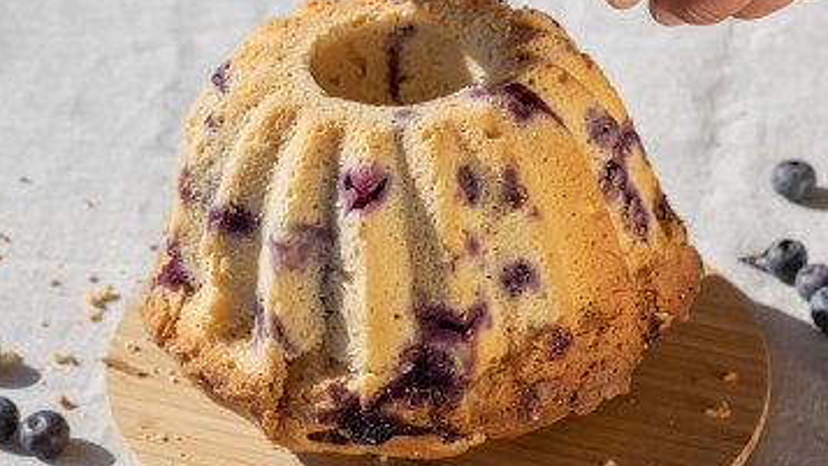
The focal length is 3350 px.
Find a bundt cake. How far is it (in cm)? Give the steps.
Pixel: (414, 228)
Opposite edges: (168, 233), (678, 223)
Size in pixels = sqrt((678 - 168)**2 + (233 - 223)**2) = 510 px
Physical size ~ 17.5 cm
Depth = focal length * physical size / size in pixels = 3350 * 17.5 / 510 = 115.0 cm
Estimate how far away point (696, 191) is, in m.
1.323
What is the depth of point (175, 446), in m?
1.147
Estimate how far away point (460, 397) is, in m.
1.129
